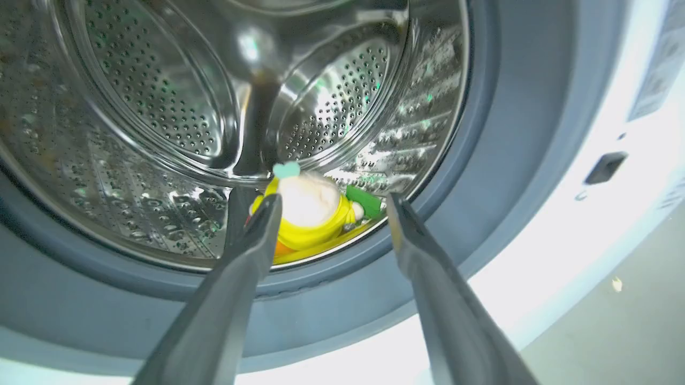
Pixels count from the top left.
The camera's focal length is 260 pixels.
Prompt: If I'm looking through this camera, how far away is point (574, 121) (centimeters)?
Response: It's 12.4 cm away.

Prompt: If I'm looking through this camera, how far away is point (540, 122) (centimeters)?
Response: It's 14.2 cm away.

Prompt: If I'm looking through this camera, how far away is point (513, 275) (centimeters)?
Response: It's 20.1 cm away.

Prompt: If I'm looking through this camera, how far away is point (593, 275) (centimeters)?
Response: It's 19.4 cm away.

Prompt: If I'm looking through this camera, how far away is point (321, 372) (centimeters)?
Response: It's 24.2 cm away.

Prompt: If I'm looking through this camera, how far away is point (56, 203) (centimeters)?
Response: It's 16.3 cm away.

